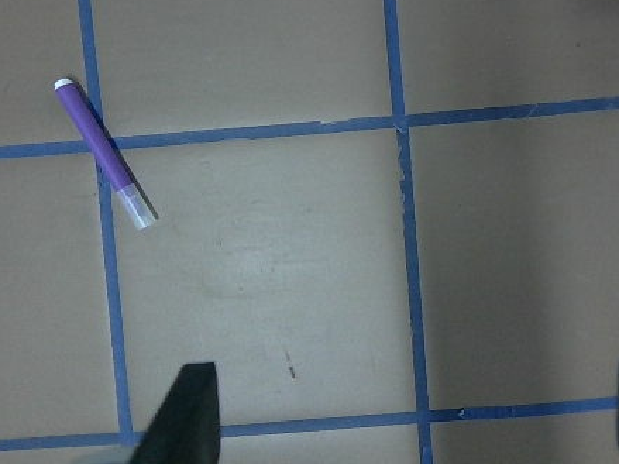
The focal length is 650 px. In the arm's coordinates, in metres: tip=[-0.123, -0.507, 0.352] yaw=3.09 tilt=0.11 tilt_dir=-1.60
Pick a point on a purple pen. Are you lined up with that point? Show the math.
Purple pen: pixel (69, 93)
Going straight down, the gripper lands at: (384, 210)
Offset right in the image ~ -0.248 m
Offset up in the image ~ 0.097 m
Image right, in the arm's axes = (cos(yaw), sin(yaw)) = (cos(3.09), sin(3.09)) = (-0.999, 0.052)
Image up, in the arm's axes = (-sin(yaw), cos(yaw)) = (-0.052, -0.999)
Move = offset right * image right + offset up * image up = -0.248 * (-0.999, 0.052) + 0.097 * (-0.052, -0.999) = (0.243, -0.110) m
Target = tip + move = (-0.123, -0.507) + (0.243, -0.110) = (0.120, -0.617) m
Length of the move = sqrt(0.243**2 + (-0.110)**2) = 0.267 m
Lined up (within 0.02 m)? 0.267 >= 0.02, so no
